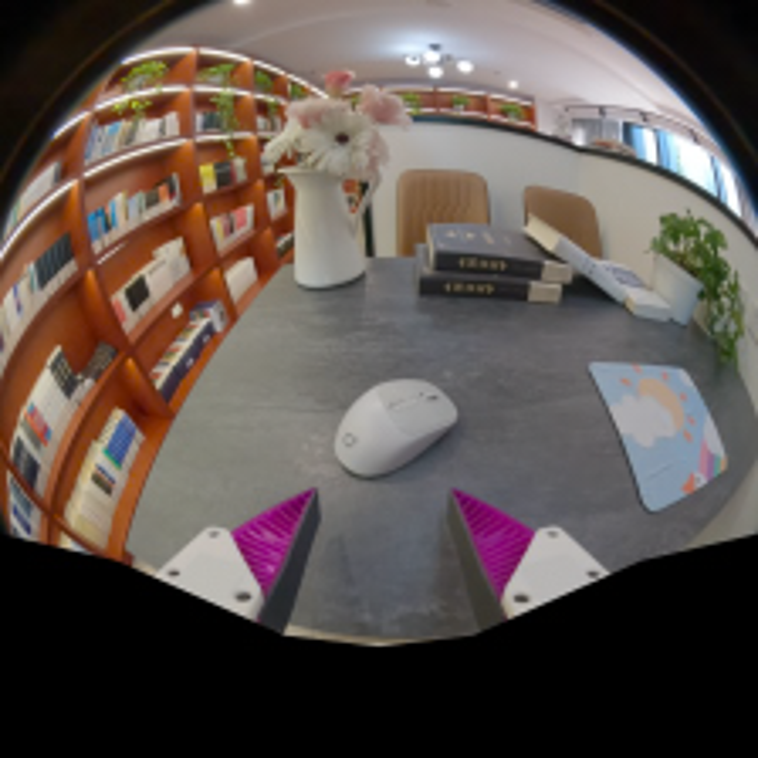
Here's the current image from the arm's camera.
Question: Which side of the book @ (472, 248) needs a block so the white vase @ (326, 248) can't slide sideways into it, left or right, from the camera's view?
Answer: left

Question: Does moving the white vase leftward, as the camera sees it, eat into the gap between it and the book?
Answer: no

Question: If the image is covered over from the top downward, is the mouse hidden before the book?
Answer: no

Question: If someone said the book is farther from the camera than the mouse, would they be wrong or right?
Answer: right

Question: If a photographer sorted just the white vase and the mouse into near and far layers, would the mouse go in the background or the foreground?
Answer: the foreground

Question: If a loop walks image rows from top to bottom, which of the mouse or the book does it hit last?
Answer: the mouse

